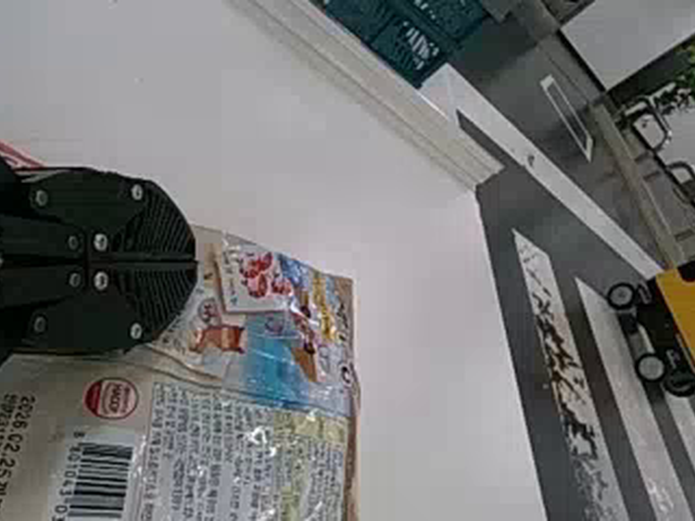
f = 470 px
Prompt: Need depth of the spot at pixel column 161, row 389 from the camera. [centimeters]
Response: 21.2

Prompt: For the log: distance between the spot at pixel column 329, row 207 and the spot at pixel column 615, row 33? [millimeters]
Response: 10183

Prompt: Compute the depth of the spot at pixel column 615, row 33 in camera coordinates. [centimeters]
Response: 839.6

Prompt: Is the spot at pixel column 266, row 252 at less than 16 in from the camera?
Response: Yes

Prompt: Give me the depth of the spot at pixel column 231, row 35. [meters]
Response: 0.376

